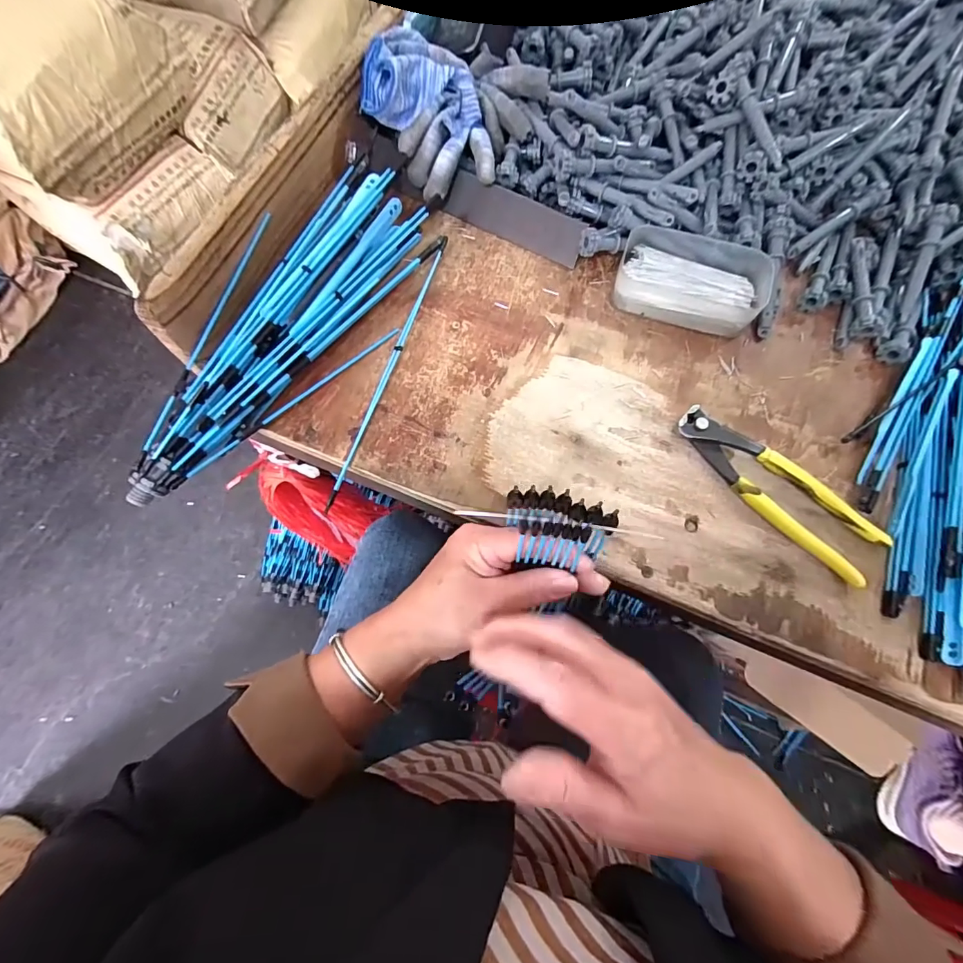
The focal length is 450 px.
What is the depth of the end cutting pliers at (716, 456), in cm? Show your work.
Opposite edges: (678, 431), (862, 574)
Physical size parallel to the image plane ≈ 17.2 cm
Apparent size = √((862 − 678)² + (574 − 431)²) = 233 px
Distance from the camera = focal length × physical size / apparent size = 450 × 17.2 / 233 = 33.2 cm
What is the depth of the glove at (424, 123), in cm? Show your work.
Opposite edges: (383, 32), (491, 184)
Physical size parallel to the image plane ≈ 15.9 cm
Apparent size = √((491 − 383)² + (184 − 32)²) = 186 px
Distance from the camera = focal length × physical size / apparent size = 450 × 15.9 / 186 = 38.5 cm
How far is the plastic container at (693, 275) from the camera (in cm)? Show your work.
Opposite edges: (620, 262), (770, 299)
Physical size parallel to the image plane ≈ 13.0 cm
Apparent size = √((770 − 620)² + (299 − 262)²) = 154 px
Distance from the camera = focal length × physical size / apparent size = 450 × 13.0 / 154 = 38.0 cm
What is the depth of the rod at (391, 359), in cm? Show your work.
Opposite edges: (446, 236), (328, 510)
Physical size parallel to the image plane ≈ 24.4 cm
Apparent size = √((446 − 328)² + (510 − 236)²) = 298 px
Distance from the camera = focal length × physical size / apparent size = 450 × 24.4 / 298 = 36.8 cm
